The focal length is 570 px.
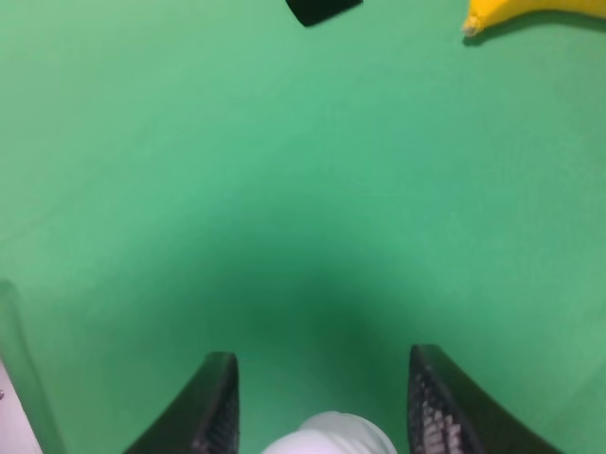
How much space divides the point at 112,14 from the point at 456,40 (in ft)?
0.865

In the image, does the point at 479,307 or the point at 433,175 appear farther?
the point at 433,175

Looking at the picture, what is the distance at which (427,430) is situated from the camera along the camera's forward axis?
10.3cm

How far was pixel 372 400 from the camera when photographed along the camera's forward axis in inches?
11.88

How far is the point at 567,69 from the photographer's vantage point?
37.6cm

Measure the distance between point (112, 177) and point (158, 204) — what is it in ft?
0.135

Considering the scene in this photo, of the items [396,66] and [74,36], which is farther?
[74,36]

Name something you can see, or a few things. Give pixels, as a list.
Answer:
- bottle [331,438]

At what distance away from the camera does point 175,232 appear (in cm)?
36.0

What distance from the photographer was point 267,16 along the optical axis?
1.414 feet

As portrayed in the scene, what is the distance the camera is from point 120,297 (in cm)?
34.6

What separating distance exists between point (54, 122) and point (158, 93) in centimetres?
7.7

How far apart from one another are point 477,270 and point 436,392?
0.794 feet

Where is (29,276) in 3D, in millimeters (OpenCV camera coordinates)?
(-169, 28, 360)

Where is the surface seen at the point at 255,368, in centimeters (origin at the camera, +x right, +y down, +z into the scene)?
(-2.5, 7.6, 31.7)

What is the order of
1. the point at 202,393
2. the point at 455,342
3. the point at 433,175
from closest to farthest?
the point at 202,393, the point at 455,342, the point at 433,175

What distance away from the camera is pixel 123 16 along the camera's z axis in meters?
0.449

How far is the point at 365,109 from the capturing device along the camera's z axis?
0.383m
